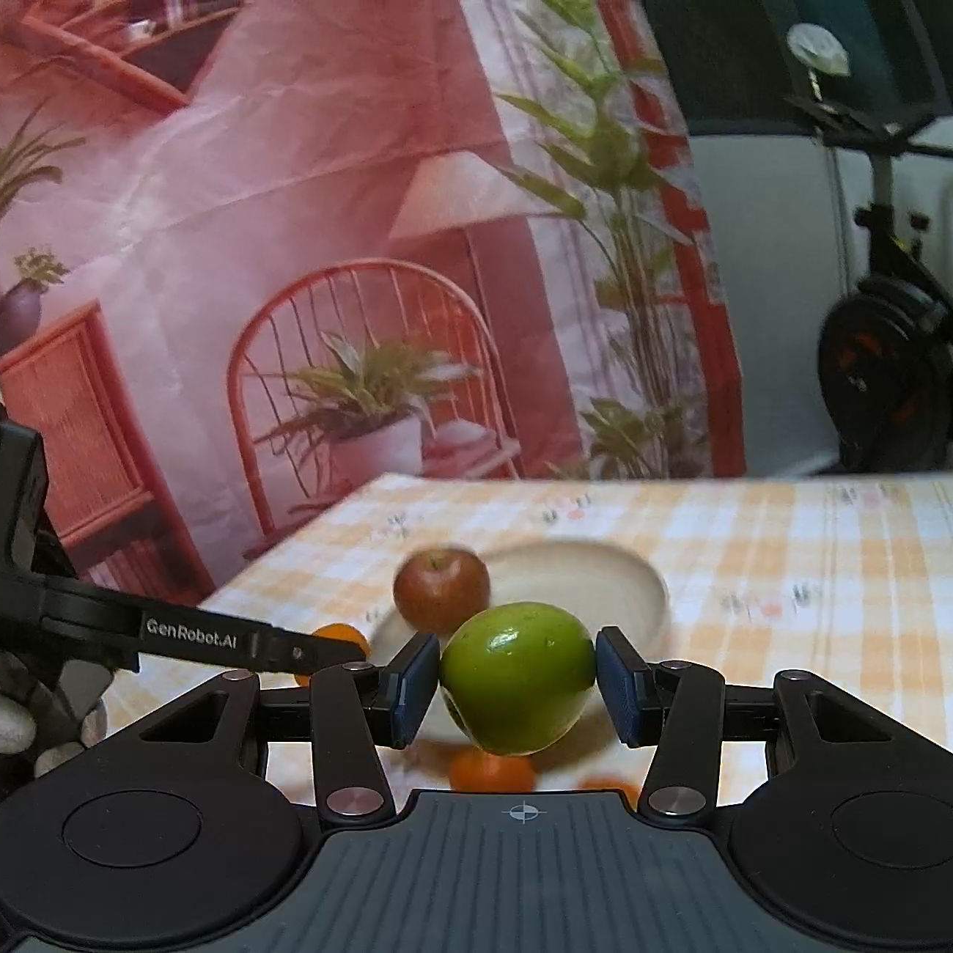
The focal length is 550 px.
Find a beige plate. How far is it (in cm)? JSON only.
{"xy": [601, 583], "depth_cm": 37.5}
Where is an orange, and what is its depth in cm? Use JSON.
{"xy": [475, 772], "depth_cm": 23.0}
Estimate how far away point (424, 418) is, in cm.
80.9
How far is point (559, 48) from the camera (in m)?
0.69
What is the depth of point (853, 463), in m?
1.28
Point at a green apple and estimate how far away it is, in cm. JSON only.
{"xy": [520, 666], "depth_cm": 12.5}
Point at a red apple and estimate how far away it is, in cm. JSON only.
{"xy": [442, 583], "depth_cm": 35.1}
